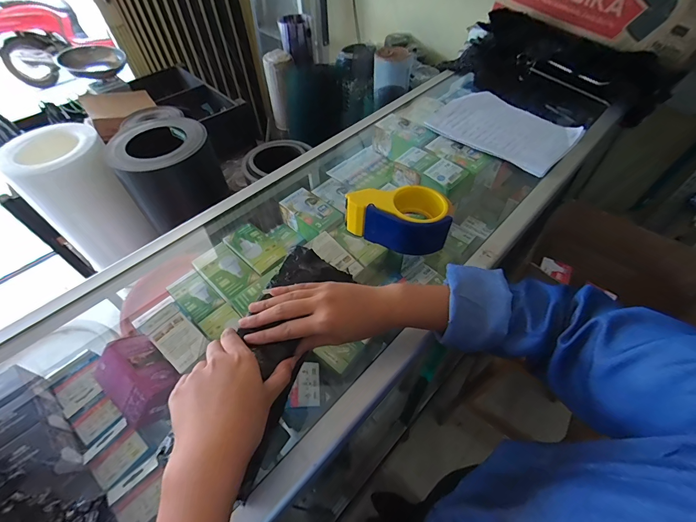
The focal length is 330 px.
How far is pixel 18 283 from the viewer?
1.89 metres

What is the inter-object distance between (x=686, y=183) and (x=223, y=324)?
4.619 ft

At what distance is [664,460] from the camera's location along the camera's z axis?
0.23 metres

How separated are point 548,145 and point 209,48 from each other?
7.951ft

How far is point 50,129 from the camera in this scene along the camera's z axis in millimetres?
822

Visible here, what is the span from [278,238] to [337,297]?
363 millimetres

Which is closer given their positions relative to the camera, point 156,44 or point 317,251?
point 317,251

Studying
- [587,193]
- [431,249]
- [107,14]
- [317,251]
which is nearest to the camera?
[431,249]

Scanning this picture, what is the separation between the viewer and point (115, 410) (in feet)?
1.51

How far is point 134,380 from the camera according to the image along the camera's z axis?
17.22 inches

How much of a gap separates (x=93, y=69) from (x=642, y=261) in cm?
209.9

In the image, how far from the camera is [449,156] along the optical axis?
2.029 feet

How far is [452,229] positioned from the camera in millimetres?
669

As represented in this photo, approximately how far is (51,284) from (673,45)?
9.116ft

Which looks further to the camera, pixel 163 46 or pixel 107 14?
pixel 163 46

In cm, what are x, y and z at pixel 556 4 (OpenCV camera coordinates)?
(50.2, -61.7, 78.8)

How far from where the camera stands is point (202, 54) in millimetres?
2205

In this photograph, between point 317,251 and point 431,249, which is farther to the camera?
point 317,251

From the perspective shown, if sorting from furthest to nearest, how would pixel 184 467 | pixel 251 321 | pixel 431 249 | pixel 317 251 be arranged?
pixel 317 251, pixel 431 249, pixel 251 321, pixel 184 467

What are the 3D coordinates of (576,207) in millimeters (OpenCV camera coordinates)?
(482, -113, 690)

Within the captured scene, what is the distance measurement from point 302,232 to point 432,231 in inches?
11.61

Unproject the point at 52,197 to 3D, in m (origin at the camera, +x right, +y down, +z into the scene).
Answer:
(-0.738, -0.159, 0.817)

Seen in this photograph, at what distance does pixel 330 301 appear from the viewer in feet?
1.05
